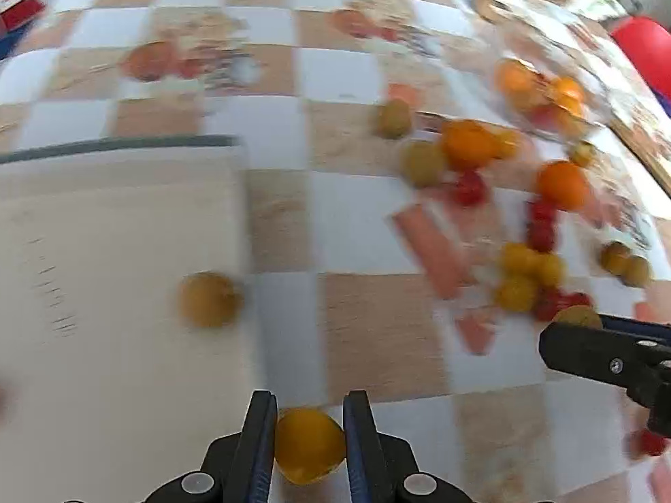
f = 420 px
- To put the tan fruit at (208,301) where the white tray at (69,239) is, should it go right or left in the photo?
= left
- is the tan fruit at (208,301) more than 7 centimeters across
= No
- So to get the yellow tomato at (308,445) to the tan fruit at (208,301), are we moving it closer to the camera or farther from the camera?
= farther
